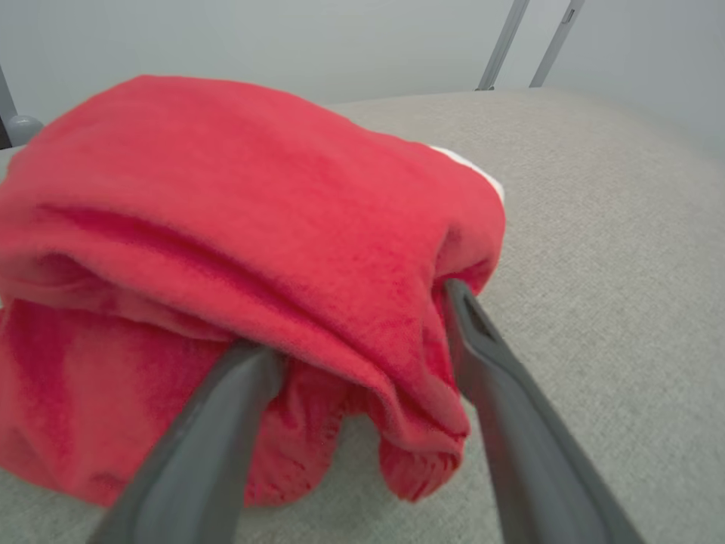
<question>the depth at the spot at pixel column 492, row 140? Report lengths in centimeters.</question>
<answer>35.2 centimeters</answer>
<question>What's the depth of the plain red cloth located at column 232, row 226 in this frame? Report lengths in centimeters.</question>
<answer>8.2 centimeters</answer>
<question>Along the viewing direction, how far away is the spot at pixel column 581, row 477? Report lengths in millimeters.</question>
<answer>55 millimeters</answer>
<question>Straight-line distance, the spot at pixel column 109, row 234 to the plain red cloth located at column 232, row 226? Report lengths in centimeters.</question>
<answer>2.6 centimeters</answer>
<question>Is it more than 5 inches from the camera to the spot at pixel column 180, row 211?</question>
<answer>no</answer>
